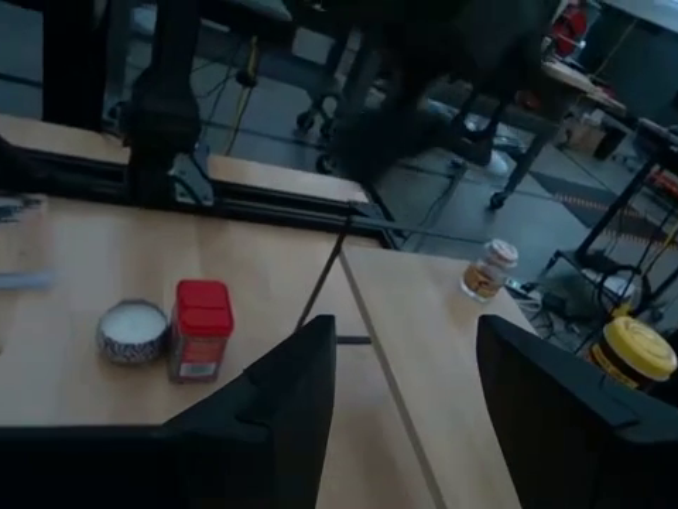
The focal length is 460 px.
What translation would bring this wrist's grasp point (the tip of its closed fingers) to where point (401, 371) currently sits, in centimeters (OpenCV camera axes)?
(3.3, 7.3, 24.9)

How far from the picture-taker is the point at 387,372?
1.178ft

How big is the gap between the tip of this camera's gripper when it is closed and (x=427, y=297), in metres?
0.35

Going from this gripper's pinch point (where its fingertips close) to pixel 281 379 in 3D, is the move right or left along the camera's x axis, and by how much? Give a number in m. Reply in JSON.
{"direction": "left", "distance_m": 0.026}

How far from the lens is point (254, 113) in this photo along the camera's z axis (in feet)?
9.93

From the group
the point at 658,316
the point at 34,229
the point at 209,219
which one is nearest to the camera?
the point at 34,229

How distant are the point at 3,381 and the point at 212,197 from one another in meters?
0.35

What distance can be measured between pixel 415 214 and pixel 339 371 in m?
2.25

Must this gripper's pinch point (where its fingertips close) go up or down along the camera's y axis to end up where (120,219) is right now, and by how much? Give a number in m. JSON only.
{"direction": "up", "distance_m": 0.064}

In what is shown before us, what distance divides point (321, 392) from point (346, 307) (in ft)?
1.79

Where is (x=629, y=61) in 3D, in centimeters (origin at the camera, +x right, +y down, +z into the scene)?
(299.1, -198.8, 452.9)

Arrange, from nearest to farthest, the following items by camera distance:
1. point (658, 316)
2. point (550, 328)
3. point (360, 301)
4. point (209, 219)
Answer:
1. point (360, 301)
2. point (209, 219)
3. point (550, 328)
4. point (658, 316)

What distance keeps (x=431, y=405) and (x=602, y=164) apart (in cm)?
565.3

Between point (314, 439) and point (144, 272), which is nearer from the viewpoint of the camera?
point (314, 439)

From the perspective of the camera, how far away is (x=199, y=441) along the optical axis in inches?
1.52

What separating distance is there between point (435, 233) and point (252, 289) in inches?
75.95

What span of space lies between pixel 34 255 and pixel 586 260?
9.430ft

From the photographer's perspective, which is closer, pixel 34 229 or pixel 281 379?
pixel 281 379

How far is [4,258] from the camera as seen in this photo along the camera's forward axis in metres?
0.49

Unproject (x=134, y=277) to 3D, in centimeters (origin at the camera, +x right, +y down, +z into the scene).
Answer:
(-23.2, 2.7, 53.5)

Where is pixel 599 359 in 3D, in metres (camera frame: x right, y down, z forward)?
(0.187, 0.076, 0.317)

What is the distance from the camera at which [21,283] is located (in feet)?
1.55

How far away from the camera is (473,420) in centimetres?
34.4

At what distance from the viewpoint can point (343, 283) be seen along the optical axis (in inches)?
26.37

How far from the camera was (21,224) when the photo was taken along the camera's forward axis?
0.53m

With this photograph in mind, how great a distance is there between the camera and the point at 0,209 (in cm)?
53.7

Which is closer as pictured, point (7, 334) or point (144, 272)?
point (7, 334)
